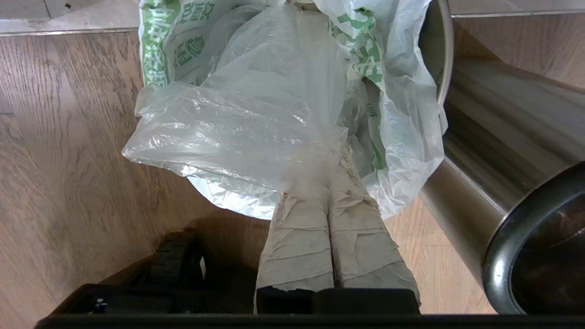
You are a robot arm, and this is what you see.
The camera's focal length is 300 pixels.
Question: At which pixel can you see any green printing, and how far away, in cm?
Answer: (152, 50), 19 centimeters

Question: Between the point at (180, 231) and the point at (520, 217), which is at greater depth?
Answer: The point at (180, 231).

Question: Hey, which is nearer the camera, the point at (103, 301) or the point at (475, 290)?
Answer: The point at (103, 301).

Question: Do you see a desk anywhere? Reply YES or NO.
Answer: NO.

